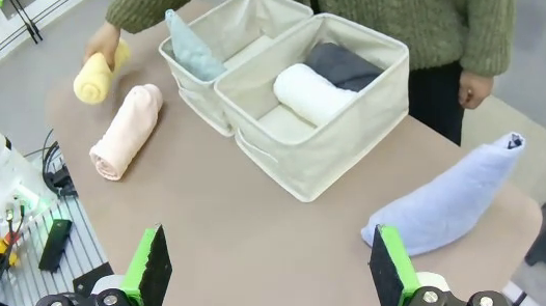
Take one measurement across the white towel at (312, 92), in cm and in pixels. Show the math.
Real span ≈ 8.5 cm
Opposite edges: (300, 117), (322, 76)
Apparent span = √((322 − 300)² + (117 − 76)²) = 47 px
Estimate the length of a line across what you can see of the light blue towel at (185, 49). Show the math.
Real span ≈ 6.7 cm
Opposite edges: (176, 59), (199, 37)
Apparent span = √((199 − 176)² + (59 − 37)²) = 32 px
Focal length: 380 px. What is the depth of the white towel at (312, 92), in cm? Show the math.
Distance = focal length × real span / apparent span = 380 × 8.5 / 47 = 68.7 cm
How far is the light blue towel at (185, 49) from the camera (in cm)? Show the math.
Distance = focal length × real span / apparent span = 380 × 6.7 / 32 = 79.6 cm
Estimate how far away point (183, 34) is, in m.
0.731
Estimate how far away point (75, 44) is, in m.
3.227
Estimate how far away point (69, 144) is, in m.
0.867
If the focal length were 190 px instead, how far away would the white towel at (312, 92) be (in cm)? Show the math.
Distance = focal length × real span / apparent span = 190 × 8.5 / 47 = 34.4 cm
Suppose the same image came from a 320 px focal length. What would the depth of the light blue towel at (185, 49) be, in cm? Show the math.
Distance = focal length × real span / apparent span = 320 × 6.7 / 32 = 67.0 cm
